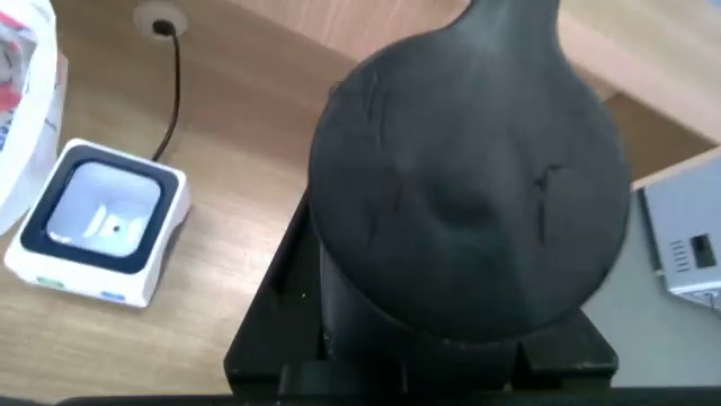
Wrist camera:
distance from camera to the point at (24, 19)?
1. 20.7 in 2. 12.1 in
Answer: 2. 12.1 in
